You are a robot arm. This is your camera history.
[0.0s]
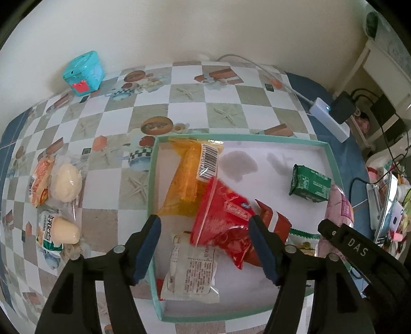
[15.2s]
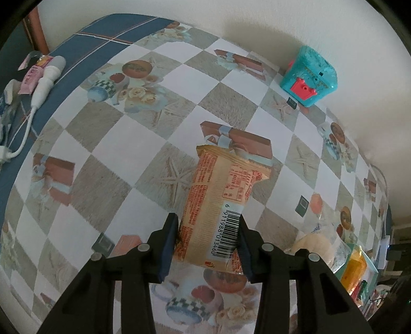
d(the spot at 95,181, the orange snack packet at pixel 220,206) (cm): 13.4
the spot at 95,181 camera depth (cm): 14.2
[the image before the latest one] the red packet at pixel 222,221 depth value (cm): 13.4
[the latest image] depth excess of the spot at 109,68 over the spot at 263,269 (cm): 12.5
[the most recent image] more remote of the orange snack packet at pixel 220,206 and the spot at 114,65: spot at 114,65
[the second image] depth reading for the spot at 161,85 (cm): 19.2
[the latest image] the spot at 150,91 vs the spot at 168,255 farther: spot at 150,91
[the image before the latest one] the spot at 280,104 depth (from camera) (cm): 29.4
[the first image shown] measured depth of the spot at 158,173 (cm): 21.1
